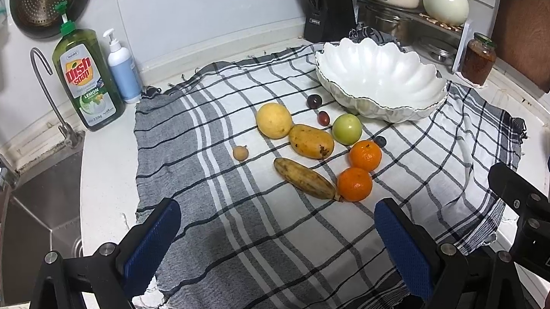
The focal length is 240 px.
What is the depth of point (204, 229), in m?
0.266
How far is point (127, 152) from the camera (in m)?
0.374
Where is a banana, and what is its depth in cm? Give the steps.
Location: (296, 173)
Edge pixels: (274, 160), (339, 199)
Apparent size = sqrt((339 - 274)^2 + (199 - 160)^2) = 76 px
Actual size: about 10.2 cm
Distance from the camera = focal length * actual size / apparent size = 240 * 10.2 / 76 = 32.2 cm
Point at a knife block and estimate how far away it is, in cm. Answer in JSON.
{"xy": [330, 23], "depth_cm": 61.7}
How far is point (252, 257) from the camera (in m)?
0.242
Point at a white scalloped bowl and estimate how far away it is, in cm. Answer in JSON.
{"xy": [383, 82], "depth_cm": 49.9}
